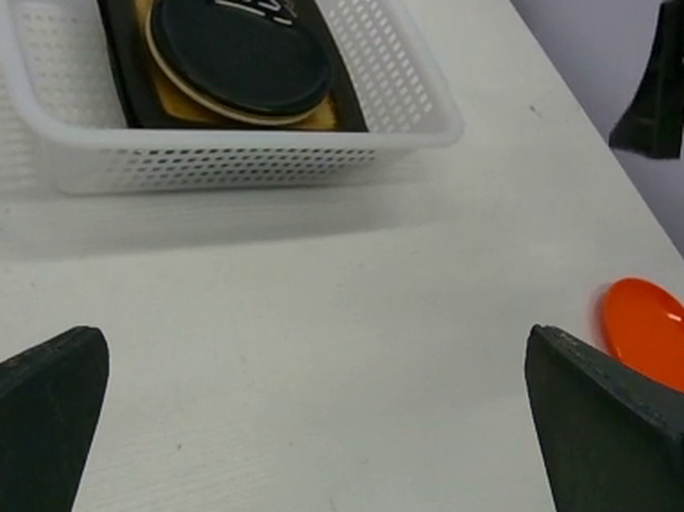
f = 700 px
camera-nearest of the spot at [654, 457] and the spot at [77, 380]: The spot at [654, 457].
measured distance the spot at [658, 135] to the spot at [77, 380]: 17 in.
estimated 3D distance, the spot at [158, 140] to the spot at [654, 457]: 14 in.
which nearer the spot at [604, 299] or the spot at [158, 140]: The spot at [158, 140].
the spot at [54, 441] / the spot at [280, 237] distance: 17 in.
depth to the spot at [658, 135]: 18 in.
the spot at [280, 237] vs the spot at [54, 441] closest: The spot at [54, 441].
